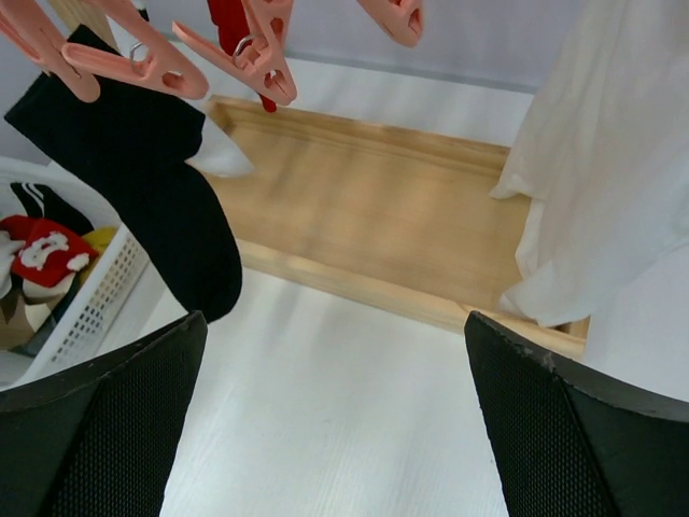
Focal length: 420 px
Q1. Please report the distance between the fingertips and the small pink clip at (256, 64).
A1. About 132 millimeters

